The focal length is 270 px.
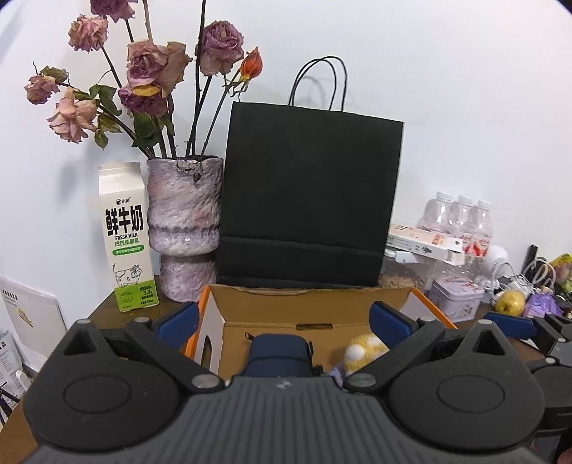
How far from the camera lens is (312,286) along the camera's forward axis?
1.361 feet

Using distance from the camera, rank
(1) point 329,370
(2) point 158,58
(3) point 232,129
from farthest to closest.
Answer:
1. (3) point 232,129
2. (1) point 329,370
3. (2) point 158,58

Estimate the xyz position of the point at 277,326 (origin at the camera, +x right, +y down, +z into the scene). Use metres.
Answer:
(-0.012, 0.137, 0.396)

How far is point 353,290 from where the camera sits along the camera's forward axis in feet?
1.286

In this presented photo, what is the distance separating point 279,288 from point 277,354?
0.152m

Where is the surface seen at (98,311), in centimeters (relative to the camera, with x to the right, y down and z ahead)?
(-31.9, 12.6, 36.1)

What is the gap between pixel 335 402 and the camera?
51 millimetres

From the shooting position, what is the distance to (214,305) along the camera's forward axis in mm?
363

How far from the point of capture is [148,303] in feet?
1.314

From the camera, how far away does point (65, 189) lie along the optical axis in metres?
0.476

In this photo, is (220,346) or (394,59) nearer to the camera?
(220,346)

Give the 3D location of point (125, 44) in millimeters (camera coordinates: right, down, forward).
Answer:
(-338, -410, 375)

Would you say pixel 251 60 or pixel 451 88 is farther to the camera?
pixel 451 88

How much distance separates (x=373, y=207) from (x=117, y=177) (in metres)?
0.386

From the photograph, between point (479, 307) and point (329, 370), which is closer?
point (329, 370)

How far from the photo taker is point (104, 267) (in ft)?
1.763

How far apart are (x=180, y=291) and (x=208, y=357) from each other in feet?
0.582

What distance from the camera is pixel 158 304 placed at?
1.358ft

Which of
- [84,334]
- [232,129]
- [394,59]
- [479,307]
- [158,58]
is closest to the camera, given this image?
[84,334]

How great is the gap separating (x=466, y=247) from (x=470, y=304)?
12.5 centimetres

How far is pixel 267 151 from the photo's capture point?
364 mm

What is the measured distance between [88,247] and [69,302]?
0.227m

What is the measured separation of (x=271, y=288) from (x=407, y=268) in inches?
9.27
